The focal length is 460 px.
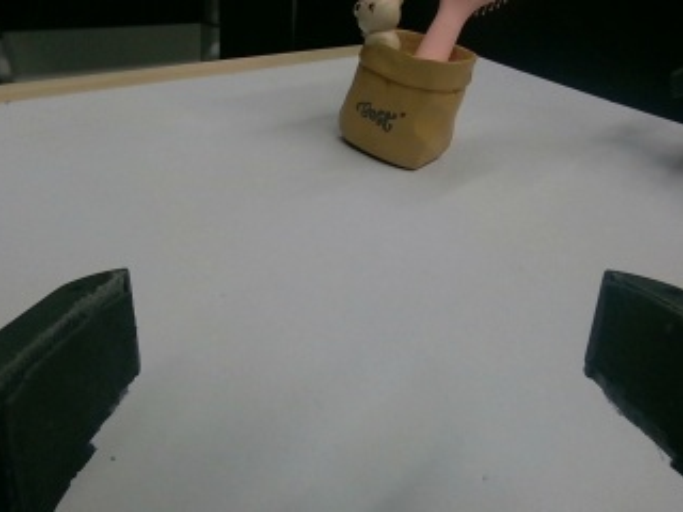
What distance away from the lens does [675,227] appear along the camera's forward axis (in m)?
0.339

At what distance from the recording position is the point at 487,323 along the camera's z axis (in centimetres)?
21.6

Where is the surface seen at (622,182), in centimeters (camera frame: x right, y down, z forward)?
(23.0, -6.1, 38.9)

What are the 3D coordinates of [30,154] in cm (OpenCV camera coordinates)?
(-18.5, -6.1, 26.4)

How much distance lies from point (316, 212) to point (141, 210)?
0.315 feet

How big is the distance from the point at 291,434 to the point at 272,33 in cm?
210.5

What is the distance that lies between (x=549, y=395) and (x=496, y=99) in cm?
42.3

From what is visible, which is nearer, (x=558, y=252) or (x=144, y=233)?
(x=144, y=233)

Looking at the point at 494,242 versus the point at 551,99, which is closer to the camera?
the point at 494,242

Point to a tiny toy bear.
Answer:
(378, 18)

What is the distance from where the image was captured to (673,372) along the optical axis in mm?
73

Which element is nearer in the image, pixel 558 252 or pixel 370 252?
pixel 370 252

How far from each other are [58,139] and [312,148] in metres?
0.169

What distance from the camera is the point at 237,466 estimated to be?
139mm

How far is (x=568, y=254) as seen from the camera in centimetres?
27.9

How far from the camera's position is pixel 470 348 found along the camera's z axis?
0.200 m

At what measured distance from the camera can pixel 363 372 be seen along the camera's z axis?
179 millimetres

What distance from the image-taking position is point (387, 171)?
0.328m
